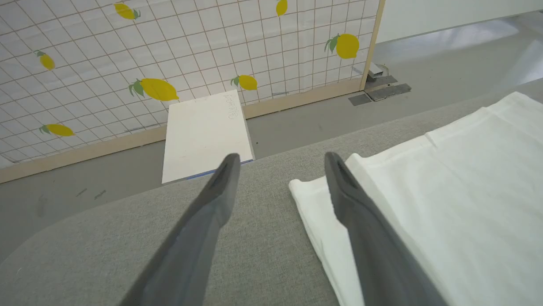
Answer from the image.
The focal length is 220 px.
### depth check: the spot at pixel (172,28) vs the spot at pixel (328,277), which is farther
spot at pixel (172,28)

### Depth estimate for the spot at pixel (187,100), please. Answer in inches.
27.0

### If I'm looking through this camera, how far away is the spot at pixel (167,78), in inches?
24.2

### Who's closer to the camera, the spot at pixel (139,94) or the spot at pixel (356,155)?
spot at pixel (356,155)

